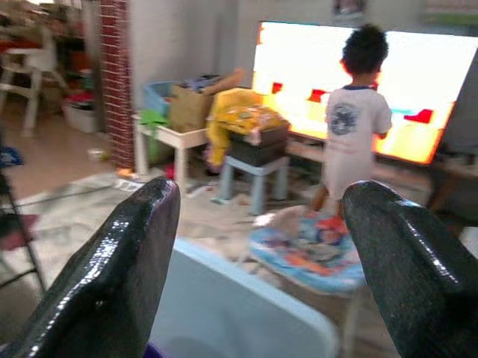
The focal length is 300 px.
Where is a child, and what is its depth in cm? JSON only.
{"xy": [359, 115], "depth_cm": 113.2}
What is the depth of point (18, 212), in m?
0.902
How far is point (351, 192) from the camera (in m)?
0.102
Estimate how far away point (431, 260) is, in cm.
6.2
